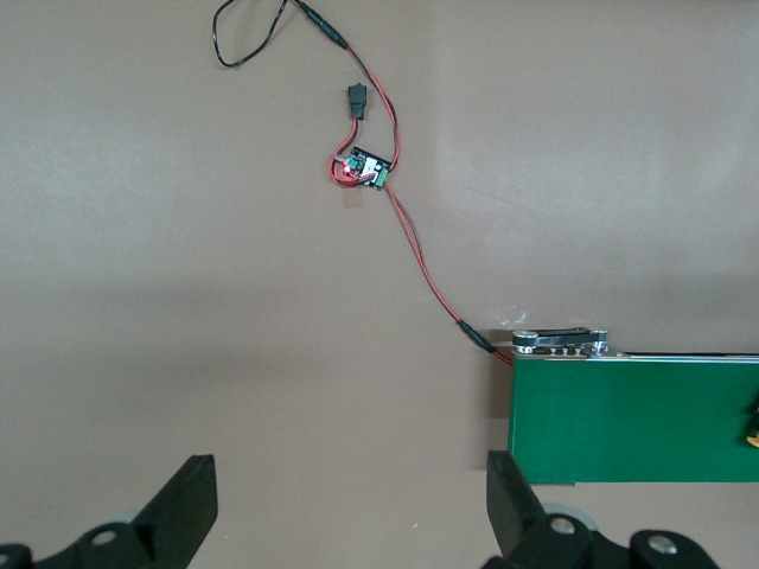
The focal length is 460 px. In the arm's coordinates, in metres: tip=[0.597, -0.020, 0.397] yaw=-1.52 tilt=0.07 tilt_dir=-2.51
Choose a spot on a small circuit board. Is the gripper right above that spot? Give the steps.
Small circuit board: pixel (362, 162)
Spot straight below the gripper: (363, 293)
Error right in the image: about 0.003 m
Error up in the image: about 0.156 m
Image right, in the arm's axes = (cos(yaw), sin(yaw)) = (cos(-1.52), sin(-1.52)) = (0.051, -0.999)
Image up, in the arm's axes = (-sin(yaw), cos(yaw)) = (0.999, 0.051)
Move = error right * image right + error up * image up = 0.003 * (0.051, -0.999) + 0.156 * (0.999, 0.051) = (0.156, 0.005) m
New position = tip + move = (0.597, -0.020) + (0.156, 0.005) = (0.753, -0.015) m
Distance to move = sqrt(0.156^2 + 0.005^2) = 0.156 m
Lined up (within 0.02 m)? 0.156 >= 0.02, so no
